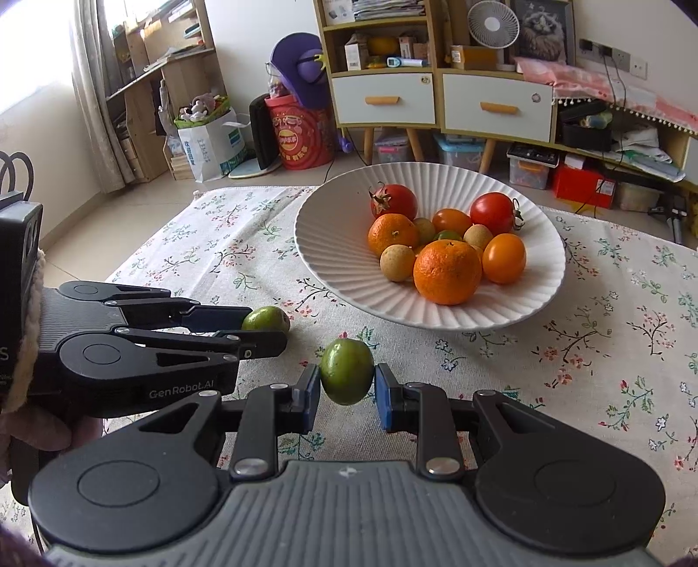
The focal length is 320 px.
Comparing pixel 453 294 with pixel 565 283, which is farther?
pixel 565 283

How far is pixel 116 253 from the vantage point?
115.7 cm

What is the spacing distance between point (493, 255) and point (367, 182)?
14.6 cm

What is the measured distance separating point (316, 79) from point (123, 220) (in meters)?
1.228

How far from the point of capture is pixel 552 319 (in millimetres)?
201

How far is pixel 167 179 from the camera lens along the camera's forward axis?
1.688 metres

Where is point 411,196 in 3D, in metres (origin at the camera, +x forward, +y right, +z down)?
(0.248, 0.052, -0.080)

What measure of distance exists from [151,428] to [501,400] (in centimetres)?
9.5

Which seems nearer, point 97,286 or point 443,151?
point 97,286

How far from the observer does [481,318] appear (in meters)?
0.170

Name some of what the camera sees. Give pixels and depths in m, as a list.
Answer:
- wide white ribbed bowl (332,261): 0.219 m

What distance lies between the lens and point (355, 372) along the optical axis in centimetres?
13.0

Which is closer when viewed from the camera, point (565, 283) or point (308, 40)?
point (565, 283)

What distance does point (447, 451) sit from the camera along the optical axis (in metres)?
0.061

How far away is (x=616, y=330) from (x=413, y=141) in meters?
1.033

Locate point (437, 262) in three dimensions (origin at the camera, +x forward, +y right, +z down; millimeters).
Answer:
(180, 52, -19)

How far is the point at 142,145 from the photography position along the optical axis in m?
1.633

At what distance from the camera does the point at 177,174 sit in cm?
160.0
